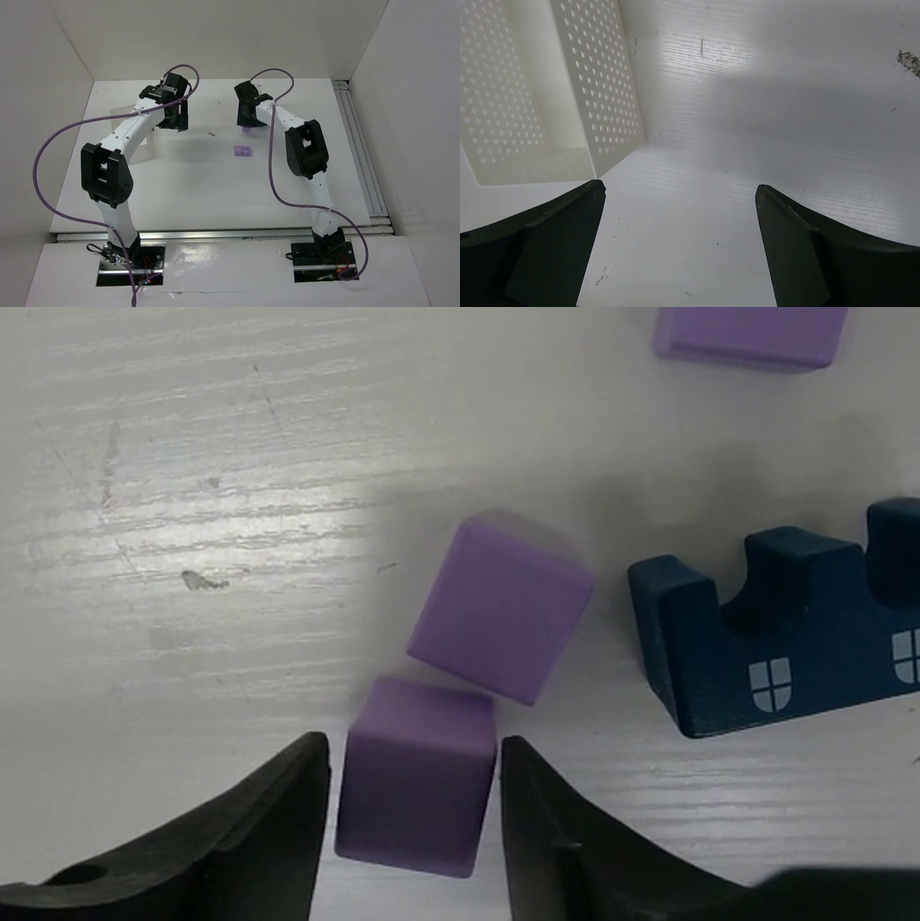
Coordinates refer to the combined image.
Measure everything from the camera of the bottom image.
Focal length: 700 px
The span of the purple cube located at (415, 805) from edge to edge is 1.1in.
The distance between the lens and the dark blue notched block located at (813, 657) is 4.8in.
